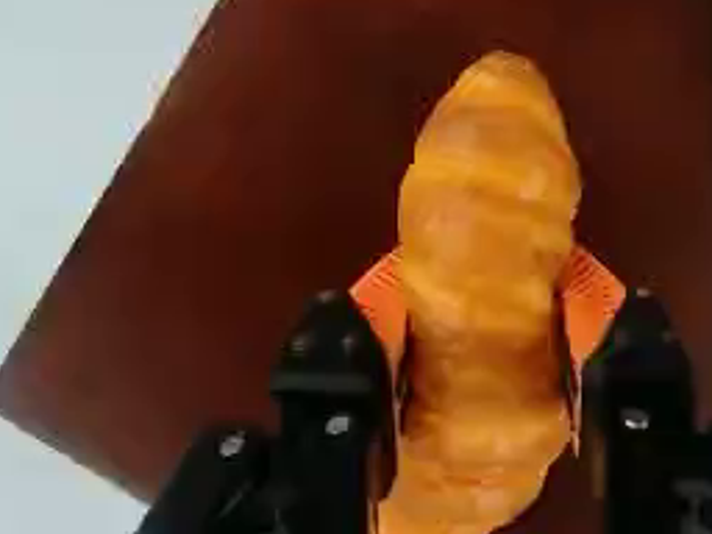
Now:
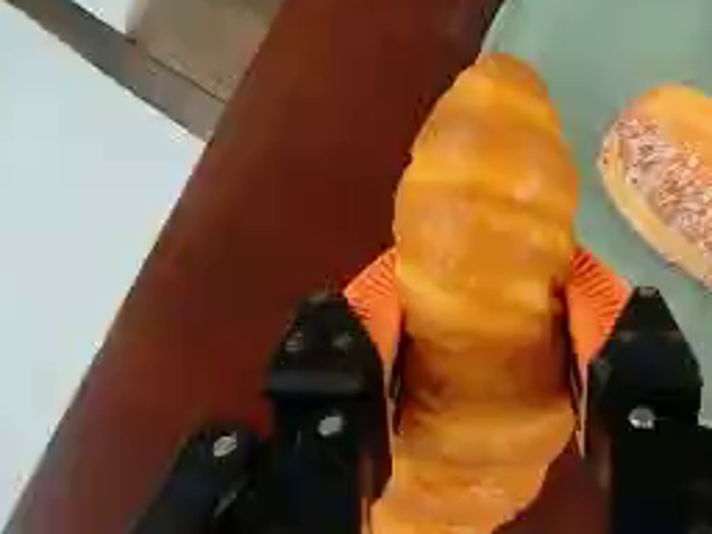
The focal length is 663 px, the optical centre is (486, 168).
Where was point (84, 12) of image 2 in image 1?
out of view
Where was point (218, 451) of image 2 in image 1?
on the gripper
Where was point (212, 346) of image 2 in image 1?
[310, 140]
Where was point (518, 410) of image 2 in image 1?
moved
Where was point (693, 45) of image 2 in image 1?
out of view
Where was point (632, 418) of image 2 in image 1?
on the gripper
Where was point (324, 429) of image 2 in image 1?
on the gripper
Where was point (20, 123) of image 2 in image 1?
out of view
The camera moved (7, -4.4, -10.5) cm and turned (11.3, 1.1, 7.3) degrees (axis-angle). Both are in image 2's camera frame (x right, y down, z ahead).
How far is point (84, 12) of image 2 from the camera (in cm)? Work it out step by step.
Same point in image 1: out of view, so can't triangulate
Depth ≈ 51.7 cm
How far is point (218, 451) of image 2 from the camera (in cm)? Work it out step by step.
Same point in image 1: it moves with the camera, so can't triangulate
Depth ≈ 12.2 cm
